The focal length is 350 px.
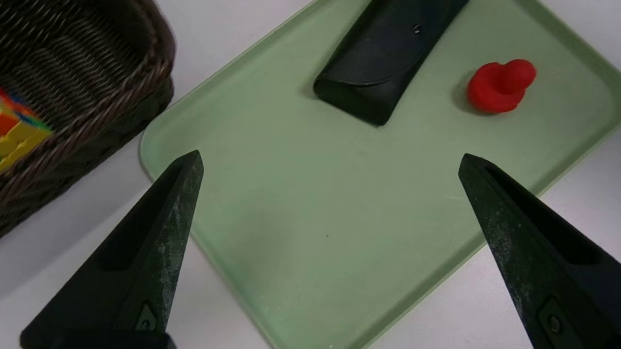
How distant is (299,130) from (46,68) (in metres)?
0.261

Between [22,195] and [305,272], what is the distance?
8.81 inches

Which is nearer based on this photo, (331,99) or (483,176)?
(483,176)

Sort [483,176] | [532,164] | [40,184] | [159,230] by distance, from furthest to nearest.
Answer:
[532,164]
[40,184]
[483,176]
[159,230]

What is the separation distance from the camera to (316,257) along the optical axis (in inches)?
11.63

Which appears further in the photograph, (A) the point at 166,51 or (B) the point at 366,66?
(B) the point at 366,66

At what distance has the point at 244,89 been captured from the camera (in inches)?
13.09

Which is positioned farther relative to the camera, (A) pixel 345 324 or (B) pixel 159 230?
(A) pixel 345 324

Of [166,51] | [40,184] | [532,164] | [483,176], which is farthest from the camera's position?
[532,164]

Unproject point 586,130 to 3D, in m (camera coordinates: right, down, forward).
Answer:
(0.247, -0.039, 0.309)

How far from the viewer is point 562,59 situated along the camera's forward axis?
32.4 cm

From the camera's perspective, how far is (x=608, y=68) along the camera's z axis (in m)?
0.312

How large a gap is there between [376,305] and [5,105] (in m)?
0.343

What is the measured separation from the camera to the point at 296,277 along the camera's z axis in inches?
11.52

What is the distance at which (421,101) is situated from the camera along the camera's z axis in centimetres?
32.1

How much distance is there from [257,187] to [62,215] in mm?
185

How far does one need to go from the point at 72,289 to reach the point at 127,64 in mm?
326

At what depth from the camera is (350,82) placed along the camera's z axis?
0.292 metres

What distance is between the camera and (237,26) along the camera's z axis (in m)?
0.350

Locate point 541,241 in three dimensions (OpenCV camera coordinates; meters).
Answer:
(0.055, 0.016, 0.083)

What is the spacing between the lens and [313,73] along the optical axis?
0.333 meters

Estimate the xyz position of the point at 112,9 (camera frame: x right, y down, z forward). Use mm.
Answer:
(-174, -144, 298)

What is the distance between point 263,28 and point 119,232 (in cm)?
30.9
